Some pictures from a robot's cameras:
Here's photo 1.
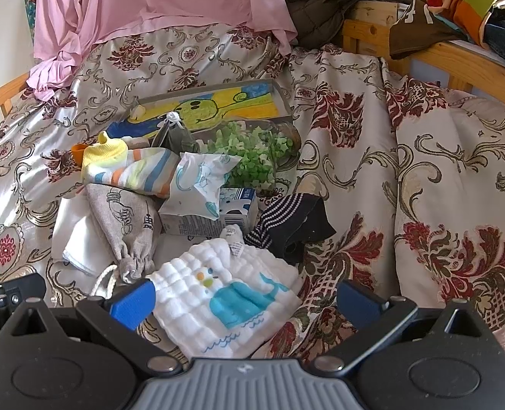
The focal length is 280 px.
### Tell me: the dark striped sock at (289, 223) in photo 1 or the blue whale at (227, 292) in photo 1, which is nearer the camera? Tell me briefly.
The blue whale, I think.

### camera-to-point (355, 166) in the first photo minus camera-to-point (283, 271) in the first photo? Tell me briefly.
Something like 11.8 cm.

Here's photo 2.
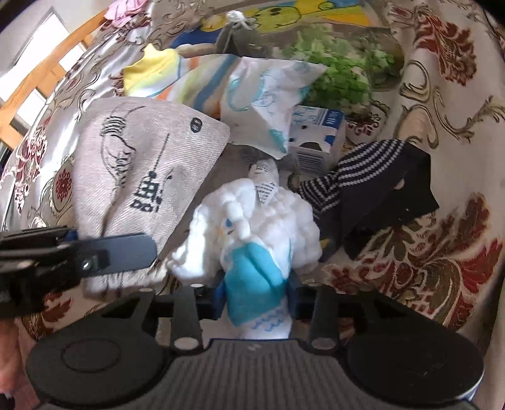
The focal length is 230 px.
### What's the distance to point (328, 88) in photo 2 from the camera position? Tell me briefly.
Around 18.2 cm.

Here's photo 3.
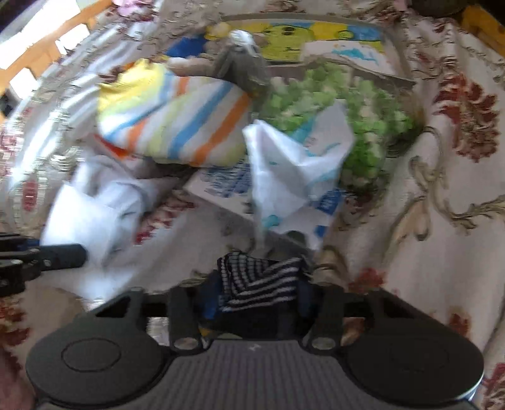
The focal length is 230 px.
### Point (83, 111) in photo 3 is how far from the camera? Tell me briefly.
It's 27.4 cm away.

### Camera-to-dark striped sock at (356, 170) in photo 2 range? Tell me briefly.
The depth is 15.1 cm.

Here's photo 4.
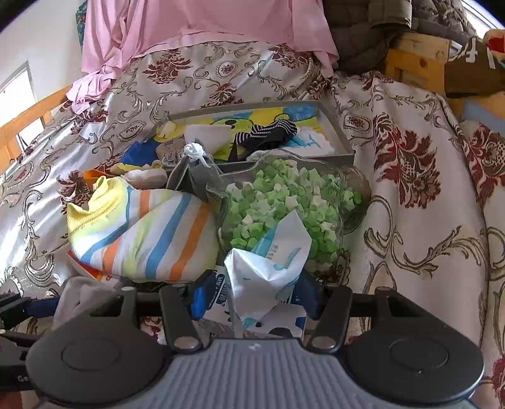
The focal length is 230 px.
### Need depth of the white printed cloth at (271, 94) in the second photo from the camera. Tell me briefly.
15.1 cm.

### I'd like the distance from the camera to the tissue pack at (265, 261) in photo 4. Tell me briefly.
About 12.7 cm.

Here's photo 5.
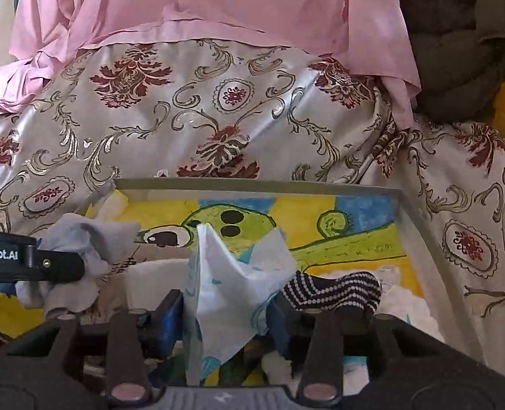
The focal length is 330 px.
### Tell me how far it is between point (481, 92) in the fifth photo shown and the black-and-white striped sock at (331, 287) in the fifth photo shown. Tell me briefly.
That's roughly 50.7 cm.

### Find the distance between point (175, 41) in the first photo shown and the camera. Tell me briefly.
Depth: 75.1 cm.

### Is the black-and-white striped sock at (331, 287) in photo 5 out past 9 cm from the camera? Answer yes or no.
Yes.

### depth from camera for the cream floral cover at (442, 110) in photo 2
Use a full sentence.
The cream floral cover at (442, 110) in photo 2 sits about 15.6 cm away.

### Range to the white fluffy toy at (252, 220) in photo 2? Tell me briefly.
Close to 13.3 cm.

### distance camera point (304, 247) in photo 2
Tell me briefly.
The depth is 13.2 cm.

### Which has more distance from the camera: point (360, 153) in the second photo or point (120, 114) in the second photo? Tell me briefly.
That's point (360, 153) in the second photo.

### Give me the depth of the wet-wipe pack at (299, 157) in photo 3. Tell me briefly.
Depth: 10.3 cm.

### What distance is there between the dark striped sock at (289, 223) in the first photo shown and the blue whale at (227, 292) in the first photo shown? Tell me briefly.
10.0 cm

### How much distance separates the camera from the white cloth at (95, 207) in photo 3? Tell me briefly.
Close to 15.6 cm.

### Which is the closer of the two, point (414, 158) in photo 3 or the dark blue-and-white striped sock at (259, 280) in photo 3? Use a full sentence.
The dark blue-and-white striped sock at (259, 280) in photo 3 sits closer.

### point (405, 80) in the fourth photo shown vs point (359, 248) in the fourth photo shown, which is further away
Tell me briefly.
Point (405, 80) in the fourth photo shown is further.

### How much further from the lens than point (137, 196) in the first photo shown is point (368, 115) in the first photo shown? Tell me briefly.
by 6.7 cm

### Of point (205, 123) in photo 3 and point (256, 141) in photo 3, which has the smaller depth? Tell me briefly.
Looks like point (256, 141) in photo 3.

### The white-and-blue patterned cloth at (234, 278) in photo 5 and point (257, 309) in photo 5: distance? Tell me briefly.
About 1.5 cm, straight-line.

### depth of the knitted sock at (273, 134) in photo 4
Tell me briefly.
Looks like 30.4 cm.

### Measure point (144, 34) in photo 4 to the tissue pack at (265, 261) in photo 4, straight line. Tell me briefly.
About 110.2 cm, straight-line.

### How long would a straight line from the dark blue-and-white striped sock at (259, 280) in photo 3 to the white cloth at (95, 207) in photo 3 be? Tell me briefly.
About 14.2 cm.

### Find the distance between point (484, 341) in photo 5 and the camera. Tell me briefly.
I'd say 18.6 cm.

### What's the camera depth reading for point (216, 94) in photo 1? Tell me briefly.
Maybe 65.1 cm.

